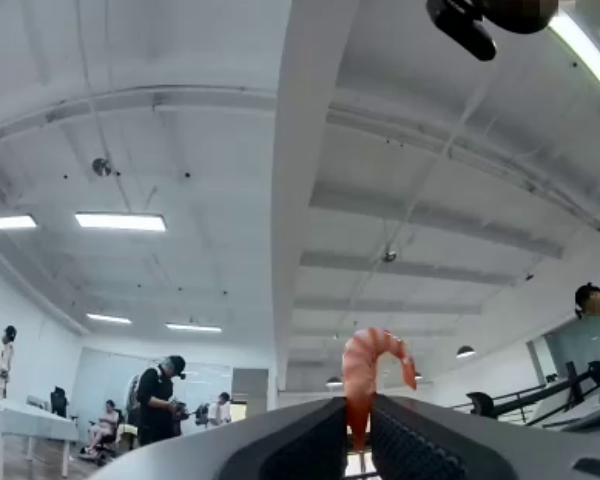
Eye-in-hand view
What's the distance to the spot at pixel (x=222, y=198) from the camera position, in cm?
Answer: Approximately 342.9 cm.
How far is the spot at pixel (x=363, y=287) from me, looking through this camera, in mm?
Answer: Approximately 4790 mm.
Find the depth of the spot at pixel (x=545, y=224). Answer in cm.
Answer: Approximately 302.0 cm.
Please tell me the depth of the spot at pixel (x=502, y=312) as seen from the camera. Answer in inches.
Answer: Approximately 194.0 in.
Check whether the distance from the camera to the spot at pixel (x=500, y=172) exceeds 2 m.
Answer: Yes.
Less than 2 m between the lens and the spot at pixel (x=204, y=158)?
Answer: No.
